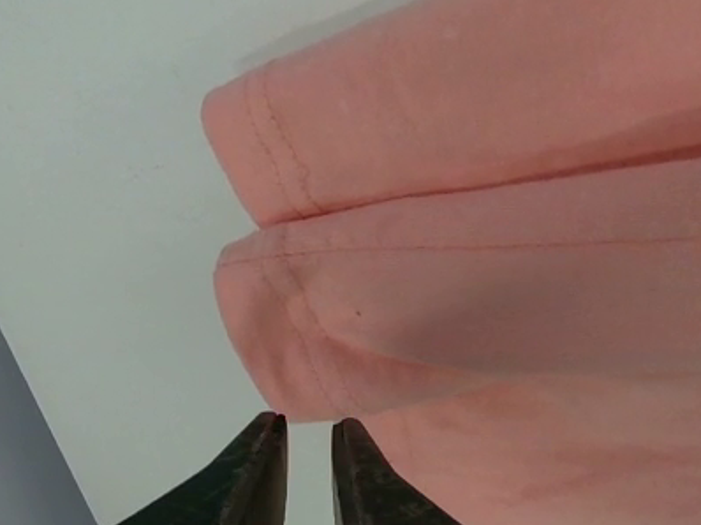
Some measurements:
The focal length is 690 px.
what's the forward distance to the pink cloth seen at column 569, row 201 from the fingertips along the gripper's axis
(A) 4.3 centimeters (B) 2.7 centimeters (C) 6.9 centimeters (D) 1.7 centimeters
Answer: B
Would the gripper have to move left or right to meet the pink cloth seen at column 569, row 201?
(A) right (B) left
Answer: A
